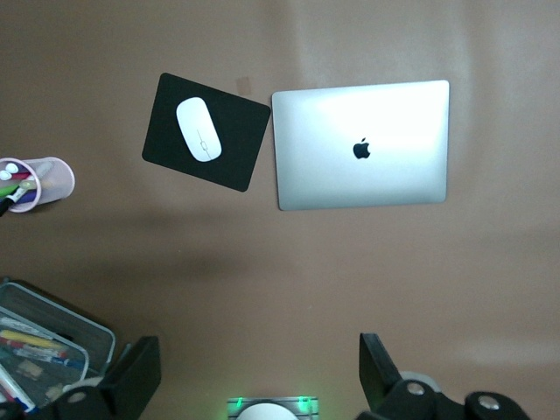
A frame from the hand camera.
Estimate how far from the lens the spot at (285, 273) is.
The camera is 66.4 cm from the spot at (285, 273).
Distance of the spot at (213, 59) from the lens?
Roughly 58.8 cm from the viewpoint.
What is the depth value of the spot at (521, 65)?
It's about 56.2 cm away.
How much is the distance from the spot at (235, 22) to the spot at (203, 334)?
It's about 59.8 cm.
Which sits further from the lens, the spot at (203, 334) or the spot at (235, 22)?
The spot at (203, 334) is farther.
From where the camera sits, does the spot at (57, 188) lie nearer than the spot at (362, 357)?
no
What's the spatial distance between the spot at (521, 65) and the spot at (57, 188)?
Estimated: 83.9 cm.
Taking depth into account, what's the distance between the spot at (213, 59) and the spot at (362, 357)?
Estimated: 57.5 cm.
